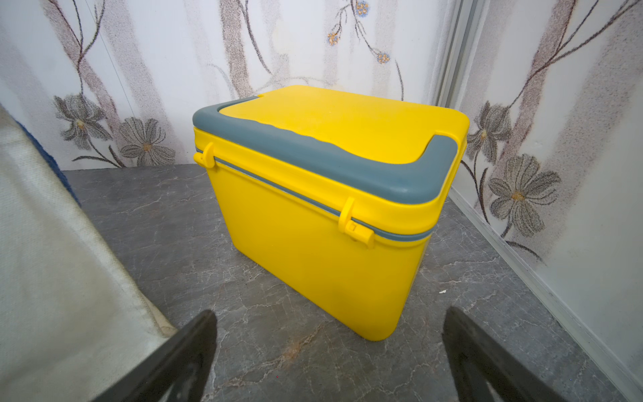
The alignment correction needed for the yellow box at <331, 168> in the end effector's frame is 0.2 centimeters right and 4.1 centimeters up.
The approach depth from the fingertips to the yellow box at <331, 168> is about 6.5 centimeters.
